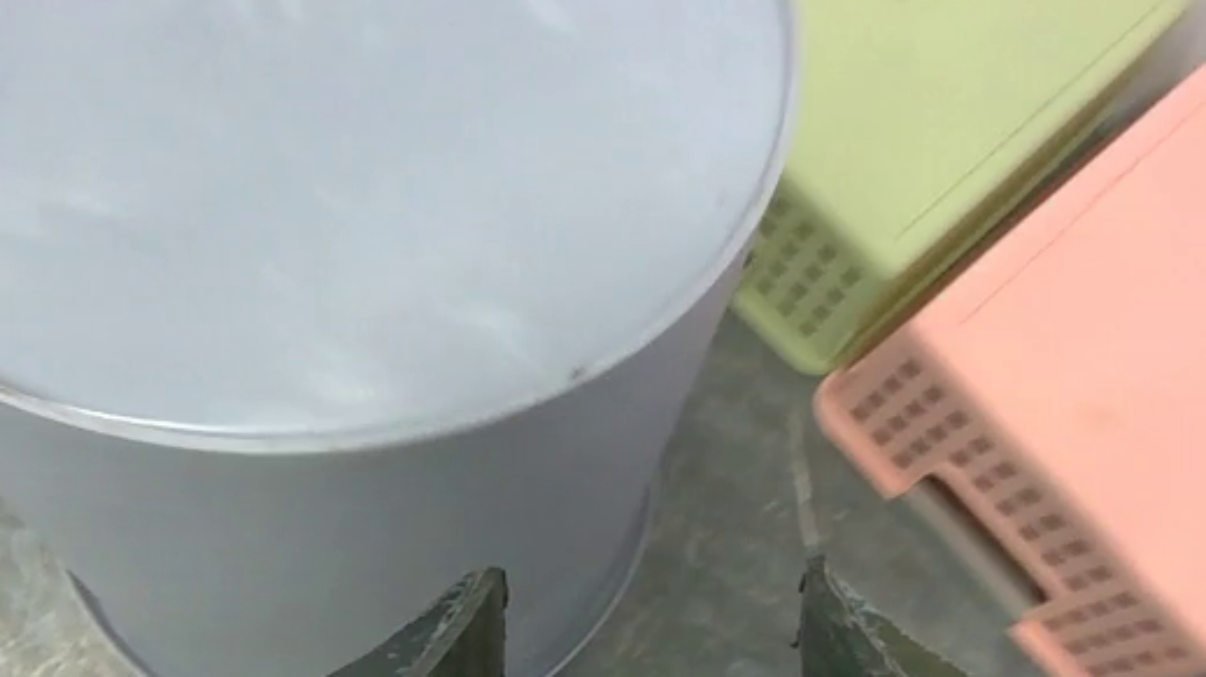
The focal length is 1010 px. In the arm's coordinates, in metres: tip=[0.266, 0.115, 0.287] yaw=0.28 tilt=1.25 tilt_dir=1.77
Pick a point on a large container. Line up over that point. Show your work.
Large container: at (259, 203)
Going straight down, the gripper lands at: (639, 602)
Offset right in the picture ≈ -0.065 m
Offset up in the picture ≈ 0.063 m
Picture right, in the arm's axes = (cos(yaw), sin(yaw)) = (cos(0.28), sin(0.28)) = (0.961, 0.276)
Picture up, in the arm's axes = (-sin(yaw), cos(yaw)) = (-0.276, 0.961)
Move = offset right * picture right + offset up * picture up = -0.065 * (0.961, 0.276) + 0.063 * (-0.276, 0.961) = (-0.080, 0.043) m
New position = tip + move = (0.266, 0.115) + (-0.080, 0.043) = (0.186, 0.158) m
Distance to move = sqrt((-0.080)^2 + 0.043^2) = 0.091 m
Lined up before moving (within 0.02 m)? 0.091 >= 0.02, so no
